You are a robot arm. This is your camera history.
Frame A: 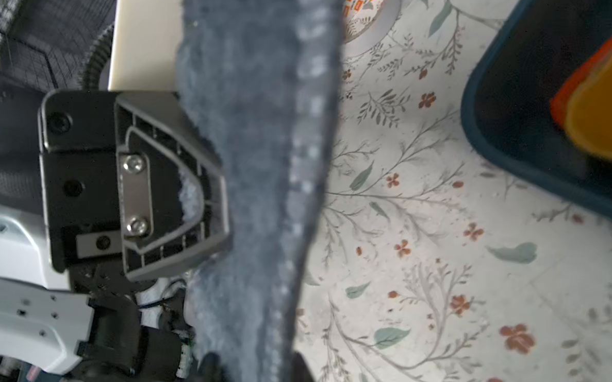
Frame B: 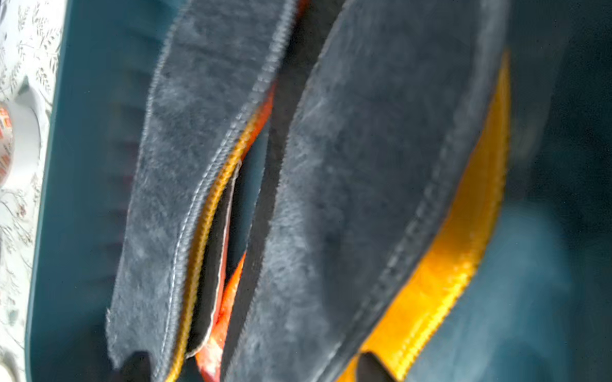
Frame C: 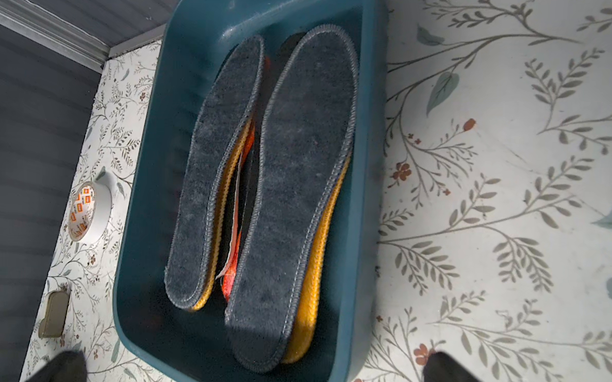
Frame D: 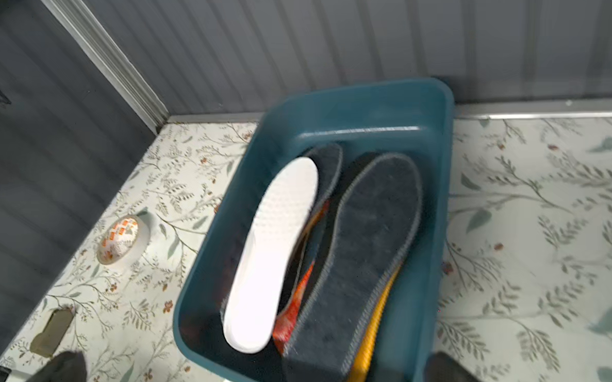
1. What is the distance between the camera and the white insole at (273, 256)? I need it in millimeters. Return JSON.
{"answer_mm": 379}
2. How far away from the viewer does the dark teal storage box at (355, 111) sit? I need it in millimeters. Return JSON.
{"answer_mm": 484}
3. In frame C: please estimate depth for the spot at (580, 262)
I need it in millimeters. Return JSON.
{"answer_mm": 205}
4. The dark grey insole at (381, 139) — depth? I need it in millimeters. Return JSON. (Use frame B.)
{"answer_mm": 109}
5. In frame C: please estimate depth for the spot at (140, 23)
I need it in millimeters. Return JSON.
{"answer_mm": 567}
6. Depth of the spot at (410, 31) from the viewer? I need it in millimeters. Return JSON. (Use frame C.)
{"answer_mm": 284}
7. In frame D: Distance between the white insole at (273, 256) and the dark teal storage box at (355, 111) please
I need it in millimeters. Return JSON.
{"answer_mm": 223}
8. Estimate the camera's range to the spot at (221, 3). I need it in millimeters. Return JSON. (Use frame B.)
{"answer_mm": 157}
